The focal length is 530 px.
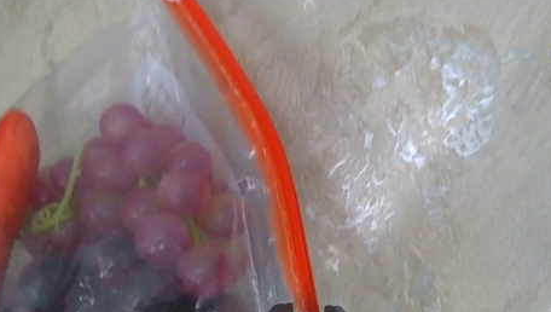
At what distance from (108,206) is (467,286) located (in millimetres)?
150

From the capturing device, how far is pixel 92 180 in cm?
20.3

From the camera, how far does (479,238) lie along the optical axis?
0.22 m

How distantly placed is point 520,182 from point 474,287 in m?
0.05

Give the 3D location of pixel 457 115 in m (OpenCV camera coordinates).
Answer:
(0.080, -0.018, 0.226)

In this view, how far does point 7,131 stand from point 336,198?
0.14 m

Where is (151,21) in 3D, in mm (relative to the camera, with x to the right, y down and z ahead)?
(-60, -66, 267)

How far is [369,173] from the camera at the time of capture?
0.23m

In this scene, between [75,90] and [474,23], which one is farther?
[75,90]

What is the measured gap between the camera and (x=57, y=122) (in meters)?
0.27

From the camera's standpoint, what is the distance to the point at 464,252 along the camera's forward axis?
0.719ft

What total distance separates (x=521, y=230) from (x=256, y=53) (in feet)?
0.47

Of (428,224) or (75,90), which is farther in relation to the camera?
(75,90)

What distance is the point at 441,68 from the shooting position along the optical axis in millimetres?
229

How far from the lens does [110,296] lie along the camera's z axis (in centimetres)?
17.8

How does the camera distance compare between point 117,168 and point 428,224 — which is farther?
point 428,224

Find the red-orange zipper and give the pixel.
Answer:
[262,149]

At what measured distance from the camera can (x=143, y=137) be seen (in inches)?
8.30
